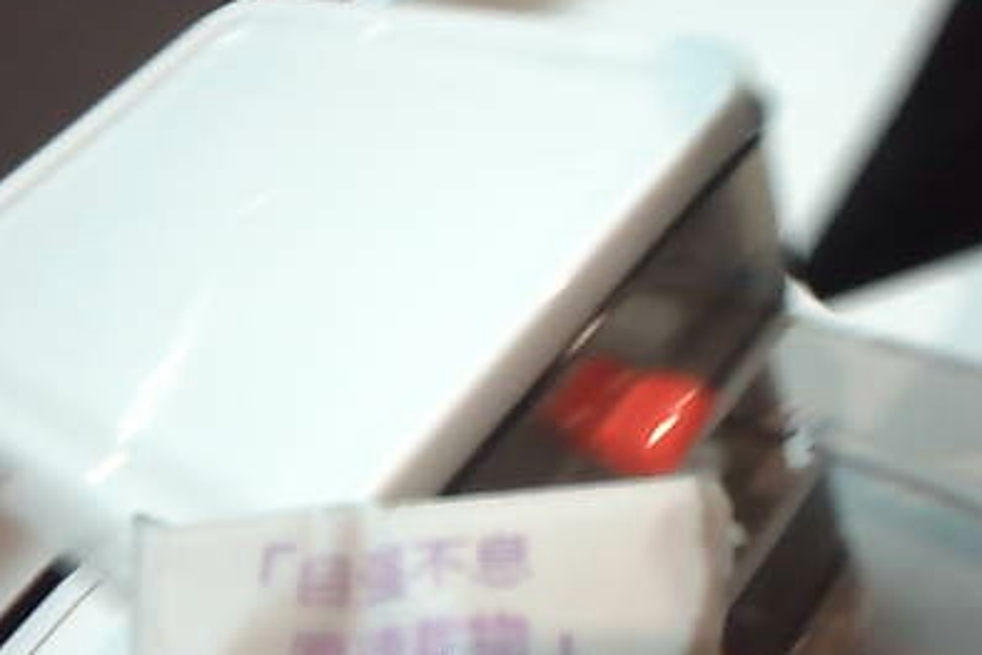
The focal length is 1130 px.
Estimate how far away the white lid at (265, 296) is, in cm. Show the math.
Real span ≈ 13.4 cm
Edges: (38, 480), (587, 38)
Span in pixels = √((587 - 38)² + (480 - 38)²) = 705 px
Depth = focal length × real span / span in pixels = 1130 × 13.4 / 705 = 21.5 cm
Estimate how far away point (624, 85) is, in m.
0.215
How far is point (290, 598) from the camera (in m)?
0.099
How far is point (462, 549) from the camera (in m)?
0.097
